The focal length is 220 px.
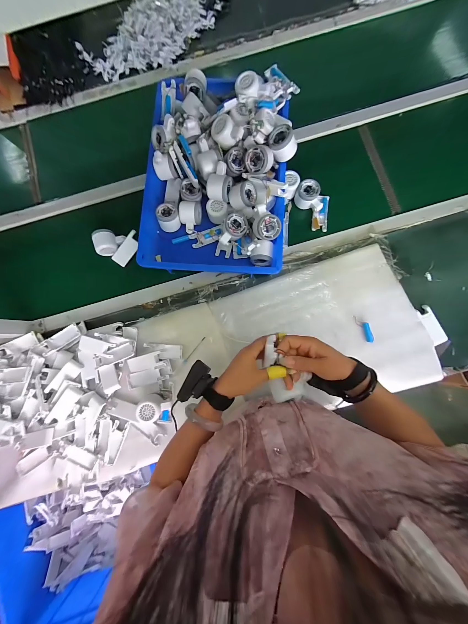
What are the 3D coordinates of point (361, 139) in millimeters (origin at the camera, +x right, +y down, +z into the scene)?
(367, -498, 621)

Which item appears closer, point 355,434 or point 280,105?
point 355,434

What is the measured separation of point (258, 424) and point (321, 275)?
41.8cm

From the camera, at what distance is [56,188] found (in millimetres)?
721

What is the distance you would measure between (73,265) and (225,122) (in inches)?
21.96

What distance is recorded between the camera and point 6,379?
0.54 metres

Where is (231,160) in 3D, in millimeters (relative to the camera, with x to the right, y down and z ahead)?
(-5, -381, 543)

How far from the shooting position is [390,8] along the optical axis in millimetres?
674

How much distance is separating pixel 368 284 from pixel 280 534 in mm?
548

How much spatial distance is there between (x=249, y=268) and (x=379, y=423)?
16.63 inches

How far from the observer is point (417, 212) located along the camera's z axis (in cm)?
59.6

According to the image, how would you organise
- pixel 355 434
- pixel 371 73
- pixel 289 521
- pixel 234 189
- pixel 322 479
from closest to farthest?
pixel 289 521 → pixel 322 479 → pixel 355 434 → pixel 234 189 → pixel 371 73

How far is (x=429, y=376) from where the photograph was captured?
541mm

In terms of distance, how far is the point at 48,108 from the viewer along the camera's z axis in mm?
685

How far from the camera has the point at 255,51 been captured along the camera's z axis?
0.69m

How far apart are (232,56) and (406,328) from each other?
980 mm

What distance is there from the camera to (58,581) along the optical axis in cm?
66.2

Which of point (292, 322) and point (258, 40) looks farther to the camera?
point (258, 40)

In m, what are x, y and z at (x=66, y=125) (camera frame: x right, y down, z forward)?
(-0.536, -0.594, 0.689)

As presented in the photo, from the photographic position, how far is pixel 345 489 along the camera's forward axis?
227 mm

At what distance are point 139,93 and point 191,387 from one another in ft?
2.89

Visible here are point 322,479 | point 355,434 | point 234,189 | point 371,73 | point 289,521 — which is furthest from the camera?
point 371,73

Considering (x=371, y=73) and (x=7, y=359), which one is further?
(x=371, y=73)
